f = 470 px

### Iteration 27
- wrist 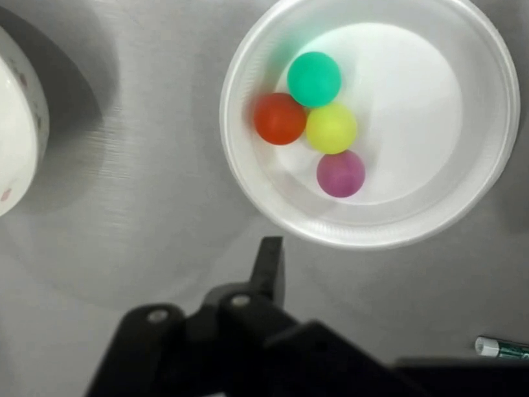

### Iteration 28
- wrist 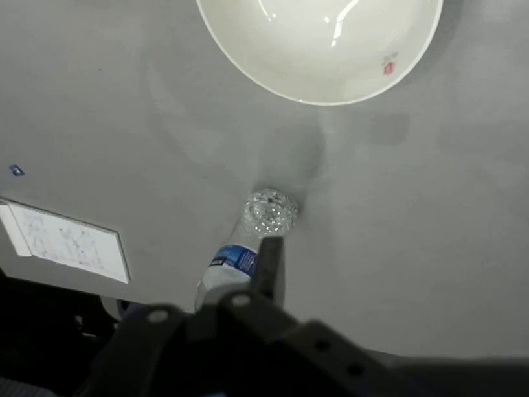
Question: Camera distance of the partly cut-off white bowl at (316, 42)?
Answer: Roughly 38.9 cm

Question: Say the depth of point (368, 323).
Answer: Roughly 68.9 cm

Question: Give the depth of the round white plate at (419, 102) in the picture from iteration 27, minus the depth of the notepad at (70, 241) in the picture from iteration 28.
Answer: -46.2 cm

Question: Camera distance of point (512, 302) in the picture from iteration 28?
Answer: Roughly 55.7 cm

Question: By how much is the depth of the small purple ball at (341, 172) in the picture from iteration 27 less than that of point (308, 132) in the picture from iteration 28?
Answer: 13.4 cm

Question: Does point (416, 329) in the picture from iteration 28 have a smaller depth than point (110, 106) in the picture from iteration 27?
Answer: No

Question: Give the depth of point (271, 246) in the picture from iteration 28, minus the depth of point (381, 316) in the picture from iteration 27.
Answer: -33.1 cm

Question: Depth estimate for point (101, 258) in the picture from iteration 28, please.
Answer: Roughly 82.2 cm

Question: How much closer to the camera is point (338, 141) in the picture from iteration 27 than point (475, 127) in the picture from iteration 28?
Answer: 7.3 cm

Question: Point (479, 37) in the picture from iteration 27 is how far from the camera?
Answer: Roughly 30.7 cm

